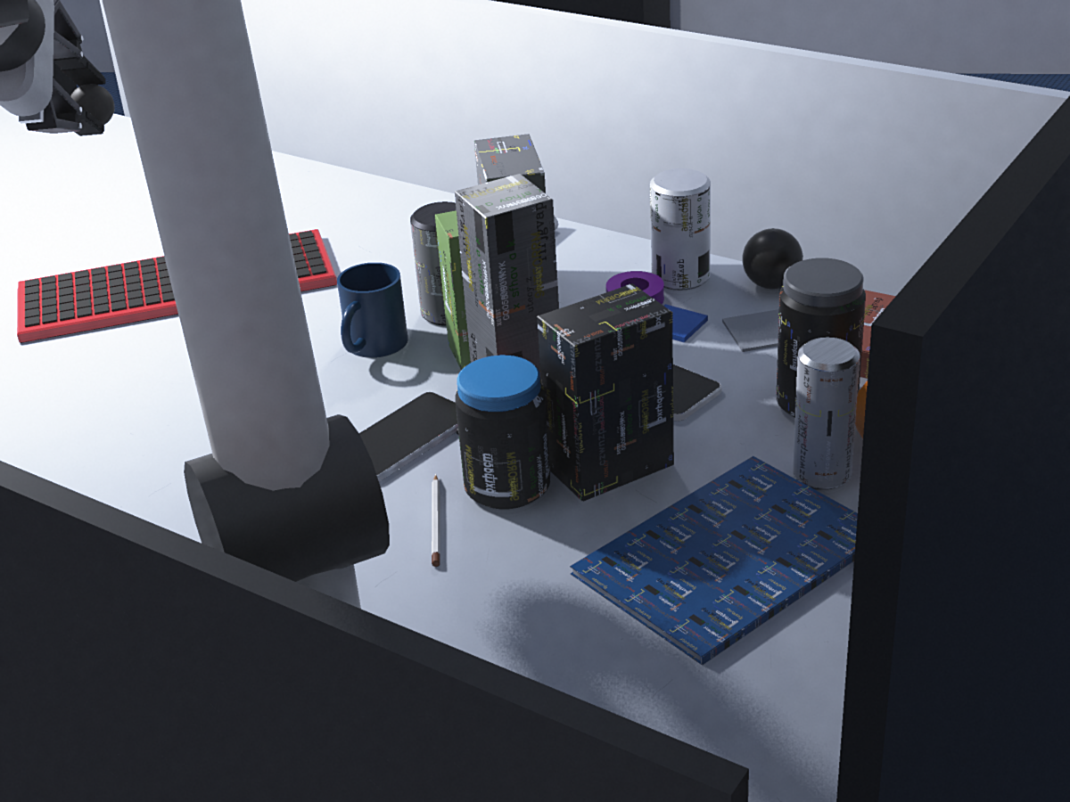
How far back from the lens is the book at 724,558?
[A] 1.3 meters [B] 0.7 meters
[A] 1.3 meters
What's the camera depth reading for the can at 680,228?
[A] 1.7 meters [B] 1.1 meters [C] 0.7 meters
[A] 1.7 meters
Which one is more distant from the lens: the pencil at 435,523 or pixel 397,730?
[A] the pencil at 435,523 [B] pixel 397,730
[A] the pencil at 435,523
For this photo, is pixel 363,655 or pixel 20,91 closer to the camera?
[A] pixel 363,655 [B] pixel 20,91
[A] pixel 363,655
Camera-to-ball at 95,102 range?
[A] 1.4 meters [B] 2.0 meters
[A] 1.4 meters
